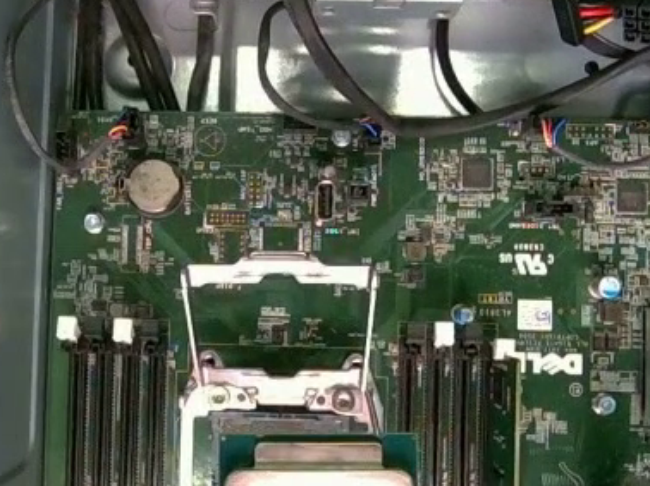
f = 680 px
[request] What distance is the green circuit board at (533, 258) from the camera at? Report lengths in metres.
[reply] 0.262 m
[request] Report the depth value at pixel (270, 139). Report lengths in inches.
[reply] 10.3 in
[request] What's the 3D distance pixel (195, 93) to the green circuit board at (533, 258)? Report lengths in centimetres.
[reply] 14.8 cm
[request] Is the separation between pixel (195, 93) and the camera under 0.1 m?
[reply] no
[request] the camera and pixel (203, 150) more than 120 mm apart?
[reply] yes
